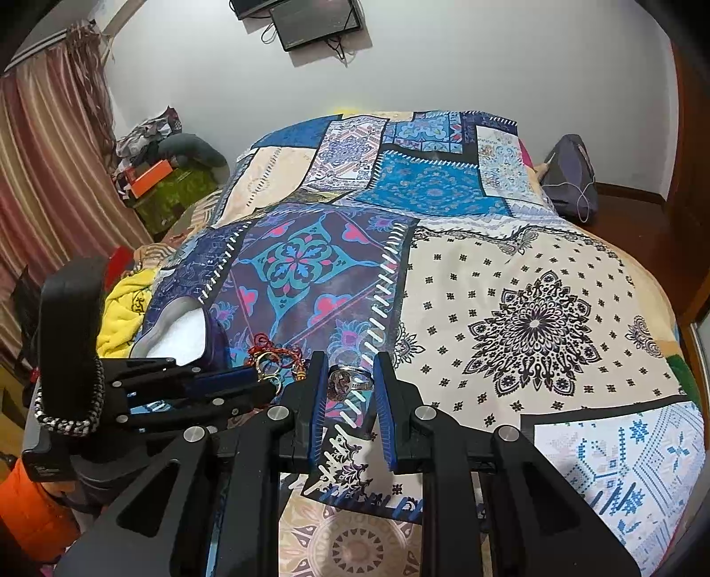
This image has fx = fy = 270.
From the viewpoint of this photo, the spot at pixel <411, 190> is 49 cm away.
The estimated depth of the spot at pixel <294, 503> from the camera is 13 cm.
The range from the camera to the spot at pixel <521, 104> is 90 cm.
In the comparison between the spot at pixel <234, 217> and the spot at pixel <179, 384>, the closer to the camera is the spot at pixel <179, 384>.
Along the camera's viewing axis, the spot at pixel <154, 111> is 127 cm out.
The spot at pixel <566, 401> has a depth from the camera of 10 cm.
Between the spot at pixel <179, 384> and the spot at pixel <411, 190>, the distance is 49 cm.
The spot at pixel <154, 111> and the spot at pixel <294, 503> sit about 229 cm from each other.
